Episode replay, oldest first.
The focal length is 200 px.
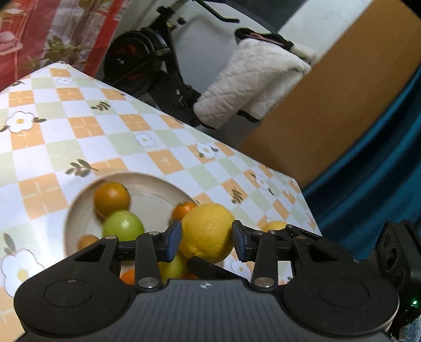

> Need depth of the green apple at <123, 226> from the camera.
16.6cm
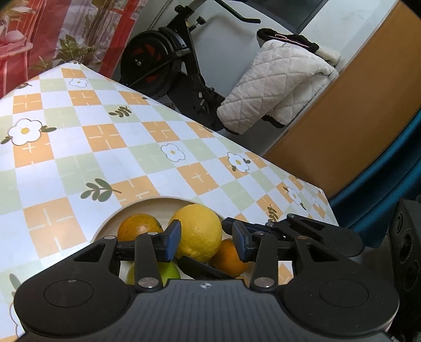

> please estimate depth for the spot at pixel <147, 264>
7.2cm
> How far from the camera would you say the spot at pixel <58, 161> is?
18.7cm
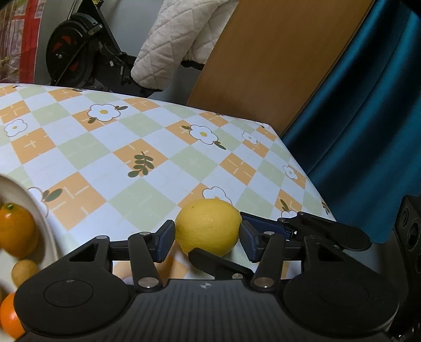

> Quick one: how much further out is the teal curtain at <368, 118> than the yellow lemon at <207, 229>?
21.2cm
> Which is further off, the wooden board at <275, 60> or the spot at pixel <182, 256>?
the wooden board at <275, 60>
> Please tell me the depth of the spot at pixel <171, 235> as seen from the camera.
13.3cm
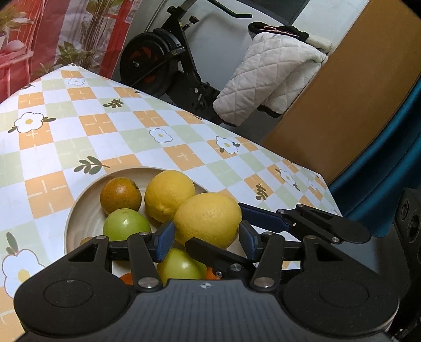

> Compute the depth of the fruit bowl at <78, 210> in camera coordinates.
16.0cm
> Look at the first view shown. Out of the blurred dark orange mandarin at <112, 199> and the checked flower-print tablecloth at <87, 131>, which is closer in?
the blurred dark orange mandarin
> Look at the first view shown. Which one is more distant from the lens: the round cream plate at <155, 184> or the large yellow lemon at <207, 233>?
the round cream plate
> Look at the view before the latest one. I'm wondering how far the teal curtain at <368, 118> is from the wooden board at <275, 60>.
29.9cm
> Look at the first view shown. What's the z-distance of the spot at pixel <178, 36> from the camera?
112.3cm
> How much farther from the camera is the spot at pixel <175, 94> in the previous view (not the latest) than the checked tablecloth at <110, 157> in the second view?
75.8cm
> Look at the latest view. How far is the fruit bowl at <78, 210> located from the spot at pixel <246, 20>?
136.2cm
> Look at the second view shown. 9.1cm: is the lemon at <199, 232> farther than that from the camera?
yes
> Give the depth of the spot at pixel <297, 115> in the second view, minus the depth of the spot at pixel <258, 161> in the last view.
30.7cm
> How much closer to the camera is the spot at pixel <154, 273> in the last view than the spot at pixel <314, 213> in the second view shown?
40.4cm
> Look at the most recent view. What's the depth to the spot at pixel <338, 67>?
46.4cm
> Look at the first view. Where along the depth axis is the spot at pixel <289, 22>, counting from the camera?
86.1cm
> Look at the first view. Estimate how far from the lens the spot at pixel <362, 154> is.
57.9cm
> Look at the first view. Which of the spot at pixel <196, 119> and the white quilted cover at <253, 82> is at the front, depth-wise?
the white quilted cover at <253, 82>
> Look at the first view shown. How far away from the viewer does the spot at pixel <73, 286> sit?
4.8cm
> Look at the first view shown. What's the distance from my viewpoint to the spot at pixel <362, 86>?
48.2cm
